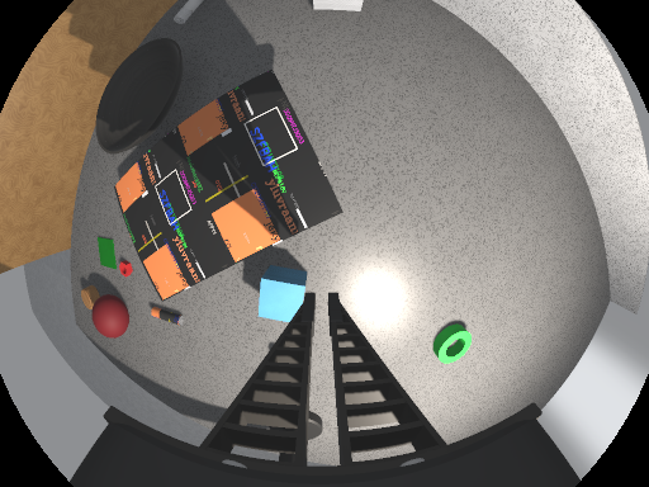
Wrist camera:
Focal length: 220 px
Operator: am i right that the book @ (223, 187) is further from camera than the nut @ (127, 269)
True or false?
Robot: false
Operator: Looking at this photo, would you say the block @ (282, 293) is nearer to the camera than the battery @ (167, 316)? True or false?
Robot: true
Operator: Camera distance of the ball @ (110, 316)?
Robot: I'd say 18.3 centimeters.
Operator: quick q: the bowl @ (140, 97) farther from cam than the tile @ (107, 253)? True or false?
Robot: false
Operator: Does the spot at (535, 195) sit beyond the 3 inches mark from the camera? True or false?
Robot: true
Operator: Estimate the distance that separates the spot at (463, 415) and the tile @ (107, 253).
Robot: ~74.5 centimeters
